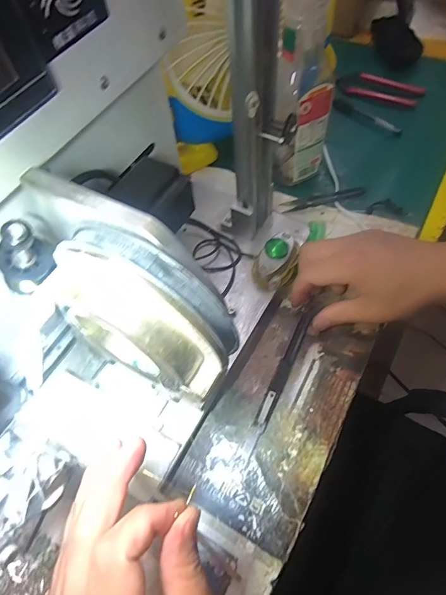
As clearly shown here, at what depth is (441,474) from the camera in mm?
493

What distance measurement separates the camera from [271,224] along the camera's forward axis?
0.427 meters

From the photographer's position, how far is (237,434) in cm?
33.3

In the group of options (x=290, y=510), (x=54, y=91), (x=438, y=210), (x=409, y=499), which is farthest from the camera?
(x=409, y=499)

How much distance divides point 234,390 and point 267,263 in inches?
4.91

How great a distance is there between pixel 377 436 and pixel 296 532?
272 millimetres

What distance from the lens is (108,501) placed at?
0.191 metres

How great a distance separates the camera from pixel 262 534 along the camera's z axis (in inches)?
11.63

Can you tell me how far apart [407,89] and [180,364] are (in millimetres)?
554

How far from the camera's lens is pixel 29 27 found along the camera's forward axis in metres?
0.199

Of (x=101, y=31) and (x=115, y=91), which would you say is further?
(x=115, y=91)

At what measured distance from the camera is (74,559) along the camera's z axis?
0.176 m

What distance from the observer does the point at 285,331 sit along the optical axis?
382 mm

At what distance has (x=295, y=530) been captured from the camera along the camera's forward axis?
0.297 metres

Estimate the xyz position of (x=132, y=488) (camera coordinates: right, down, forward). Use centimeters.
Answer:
(-7.0, 14.8, 29.5)

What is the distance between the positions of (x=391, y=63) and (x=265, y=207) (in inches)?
15.98

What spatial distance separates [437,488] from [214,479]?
343mm

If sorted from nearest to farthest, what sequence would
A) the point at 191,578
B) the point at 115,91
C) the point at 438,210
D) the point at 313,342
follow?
the point at 191,578 → the point at 115,91 → the point at 313,342 → the point at 438,210

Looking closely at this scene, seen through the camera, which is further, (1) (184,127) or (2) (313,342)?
(1) (184,127)

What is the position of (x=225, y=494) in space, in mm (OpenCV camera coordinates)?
(2, 161, 312)

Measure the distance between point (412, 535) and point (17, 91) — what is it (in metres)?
0.599

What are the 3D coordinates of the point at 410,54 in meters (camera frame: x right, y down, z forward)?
(0.290, -0.377, 0.590)

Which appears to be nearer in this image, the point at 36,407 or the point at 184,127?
the point at 36,407
